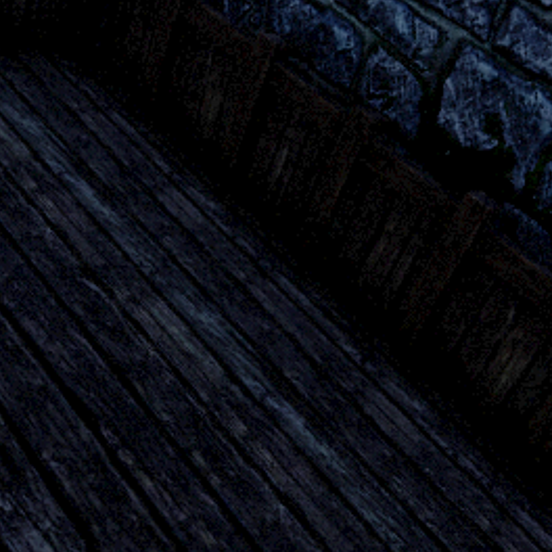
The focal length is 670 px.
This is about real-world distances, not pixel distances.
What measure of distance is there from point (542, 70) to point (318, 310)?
1.87 m

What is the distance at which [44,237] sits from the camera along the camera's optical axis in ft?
12.4

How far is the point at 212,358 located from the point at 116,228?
1.11 metres

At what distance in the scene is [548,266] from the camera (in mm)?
3588

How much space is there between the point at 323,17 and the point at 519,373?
8.84 feet

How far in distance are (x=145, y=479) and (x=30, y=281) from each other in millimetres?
1255

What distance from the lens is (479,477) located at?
3.30m

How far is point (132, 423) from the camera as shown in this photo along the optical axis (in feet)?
9.58

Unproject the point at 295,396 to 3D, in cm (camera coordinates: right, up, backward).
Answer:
(12, -61, -338)

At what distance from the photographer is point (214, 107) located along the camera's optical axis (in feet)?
16.6

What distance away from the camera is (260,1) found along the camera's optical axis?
16.4ft

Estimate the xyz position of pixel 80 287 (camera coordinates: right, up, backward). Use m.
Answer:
(-0.92, -0.07, -3.55)

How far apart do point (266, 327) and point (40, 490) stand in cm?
155

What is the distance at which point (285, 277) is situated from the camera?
14.0 ft

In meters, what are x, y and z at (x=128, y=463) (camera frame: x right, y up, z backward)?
(-0.55, -0.75, -2.75)

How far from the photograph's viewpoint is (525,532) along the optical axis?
3.10 metres

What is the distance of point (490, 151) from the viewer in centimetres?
378
